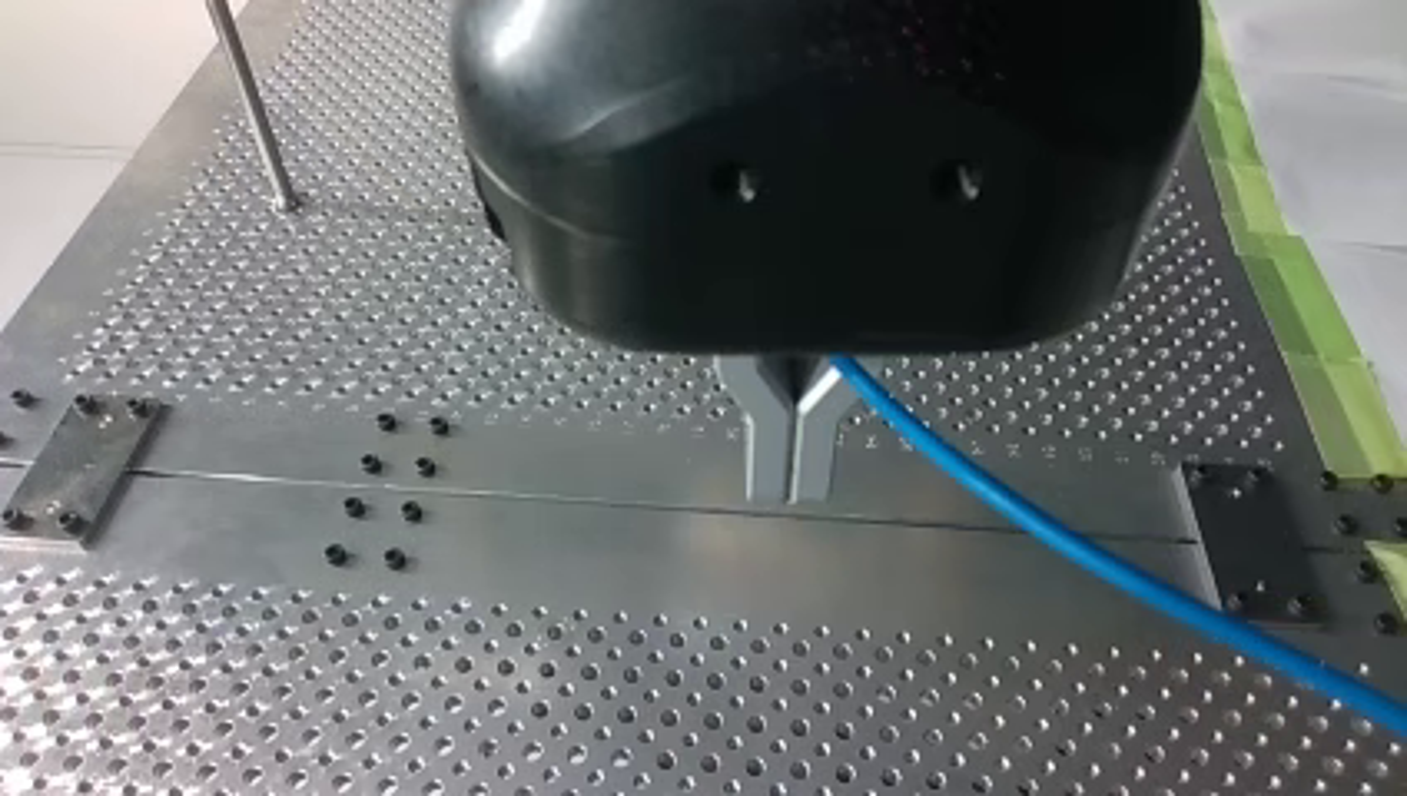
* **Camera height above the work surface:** 0.44 m
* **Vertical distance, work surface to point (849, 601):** 0.00 m
